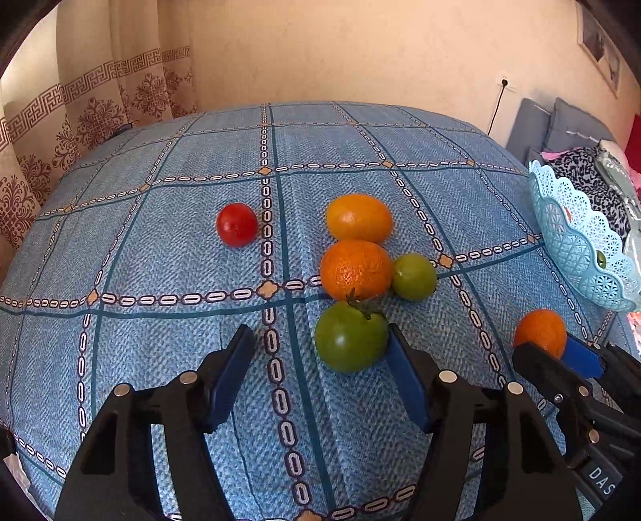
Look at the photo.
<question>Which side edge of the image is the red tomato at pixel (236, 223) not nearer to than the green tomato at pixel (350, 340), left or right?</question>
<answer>Right.</answer>
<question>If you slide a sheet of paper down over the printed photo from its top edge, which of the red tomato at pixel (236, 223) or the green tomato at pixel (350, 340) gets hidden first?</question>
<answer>The red tomato.</answer>
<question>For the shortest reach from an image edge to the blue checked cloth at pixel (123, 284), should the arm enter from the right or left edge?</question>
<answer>Left.</answer>
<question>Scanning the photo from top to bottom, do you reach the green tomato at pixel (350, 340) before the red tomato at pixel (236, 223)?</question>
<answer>No.</answer>
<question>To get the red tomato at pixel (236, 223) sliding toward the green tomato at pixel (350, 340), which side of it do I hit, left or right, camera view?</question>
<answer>Left.</answer>
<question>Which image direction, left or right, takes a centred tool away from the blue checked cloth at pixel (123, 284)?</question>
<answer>Right.</answer>
